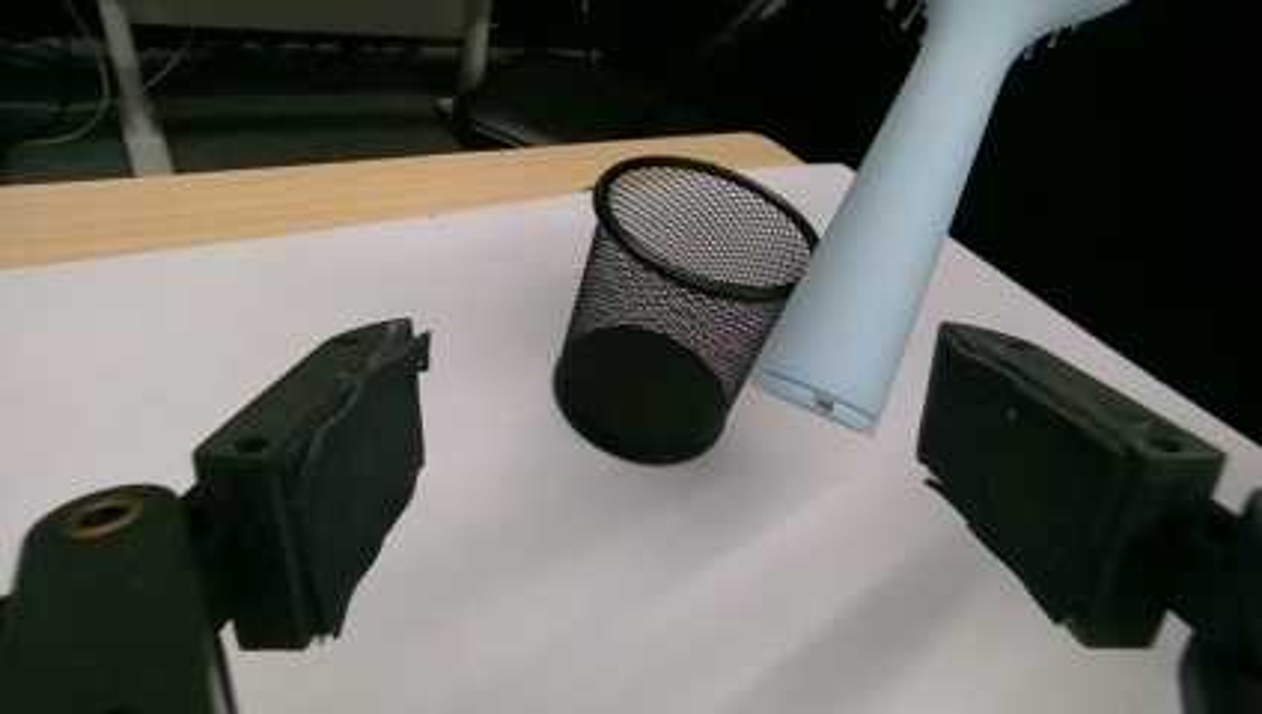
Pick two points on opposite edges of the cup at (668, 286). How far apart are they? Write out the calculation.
True size ≈ 13.0 cm
Opposite edges: (589, 442), (728, 169)
Size in pixels = √((728 - 589)² + (442 - 169)²) = 306 px
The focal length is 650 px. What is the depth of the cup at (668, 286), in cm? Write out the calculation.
Distance from the camera = focal length · true size / size in pixels = 650 · 13.0 / 306 = 27.6 cm
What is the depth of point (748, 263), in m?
0.285
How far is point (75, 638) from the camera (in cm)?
4.9
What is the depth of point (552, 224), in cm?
39.2
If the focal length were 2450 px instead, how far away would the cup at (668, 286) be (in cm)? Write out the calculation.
Distance from the camera = focal length · true size / size in pixels = 2450 · 13.0 / 306 = 104.1 cm
